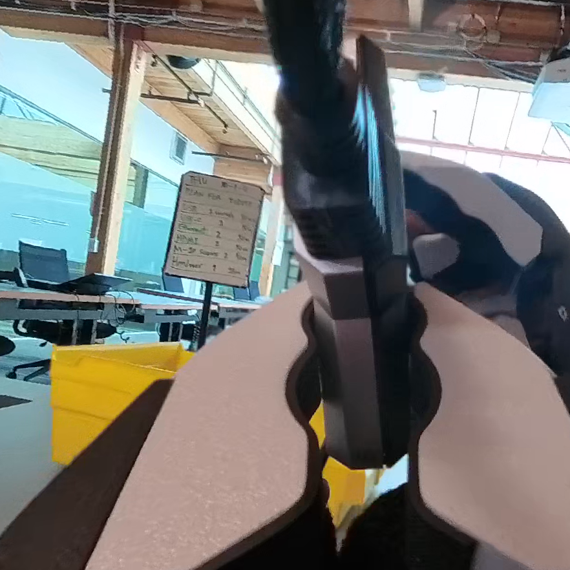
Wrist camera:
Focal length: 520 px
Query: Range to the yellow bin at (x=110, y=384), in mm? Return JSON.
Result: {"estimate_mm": 463}
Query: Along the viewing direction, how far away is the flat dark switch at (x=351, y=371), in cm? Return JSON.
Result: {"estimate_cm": 10.0}
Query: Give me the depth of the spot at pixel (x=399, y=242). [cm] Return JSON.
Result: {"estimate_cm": 9.4}
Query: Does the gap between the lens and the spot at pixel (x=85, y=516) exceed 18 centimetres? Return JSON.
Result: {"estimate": false}
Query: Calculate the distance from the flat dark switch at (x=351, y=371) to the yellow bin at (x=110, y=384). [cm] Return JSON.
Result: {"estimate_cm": 40.1}
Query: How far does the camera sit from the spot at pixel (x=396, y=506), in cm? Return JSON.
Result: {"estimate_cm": 10.7}
